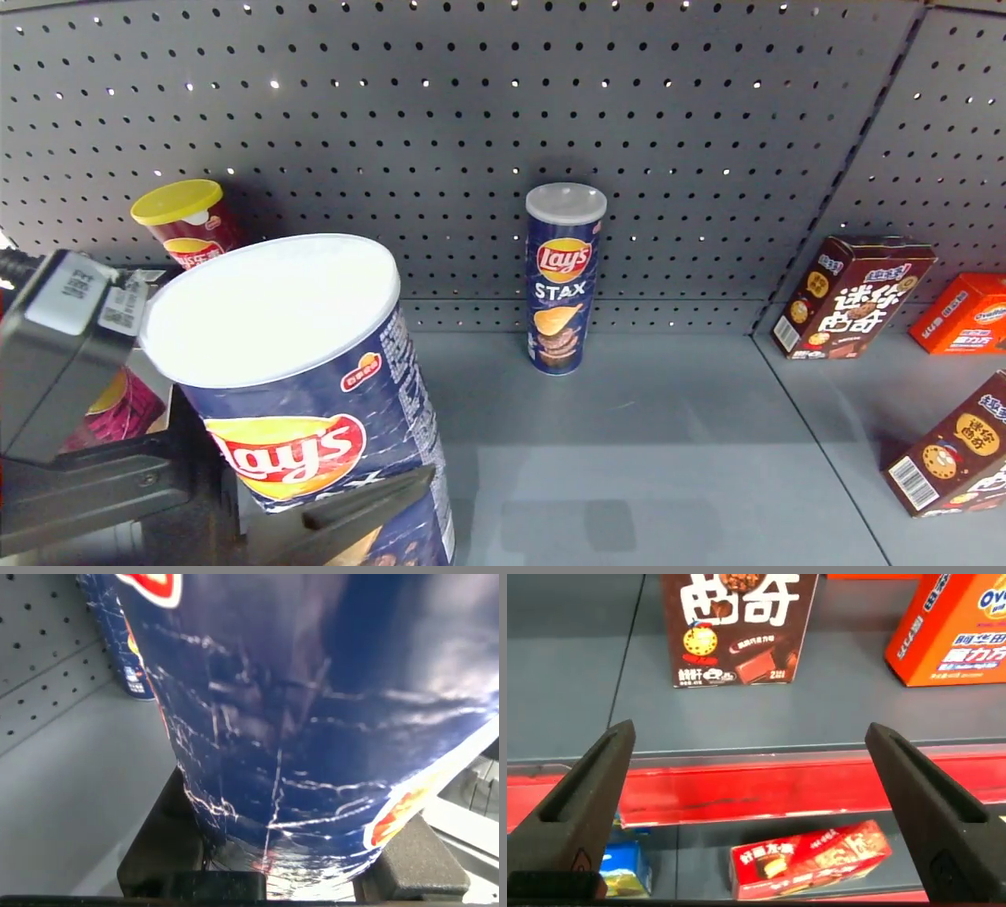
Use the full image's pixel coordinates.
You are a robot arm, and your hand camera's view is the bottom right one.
Exceeds 2.7 inches in width: the red box near (812, 857)?
A) No B) Yes
B)
how long is the thing, the red box near (812, 857)
A) 9.4 inches B) 13.6 inches
A)
